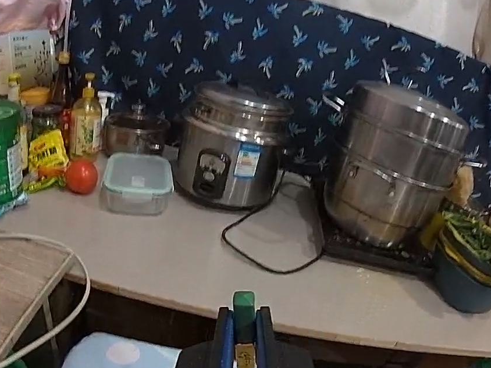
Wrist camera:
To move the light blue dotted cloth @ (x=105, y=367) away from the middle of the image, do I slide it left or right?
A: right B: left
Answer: B
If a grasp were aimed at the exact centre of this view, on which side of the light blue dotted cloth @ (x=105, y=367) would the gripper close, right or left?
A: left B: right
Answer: B
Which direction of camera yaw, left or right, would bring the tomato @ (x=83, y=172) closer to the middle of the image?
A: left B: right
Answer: A
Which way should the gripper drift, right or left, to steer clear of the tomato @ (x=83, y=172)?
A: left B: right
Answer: B
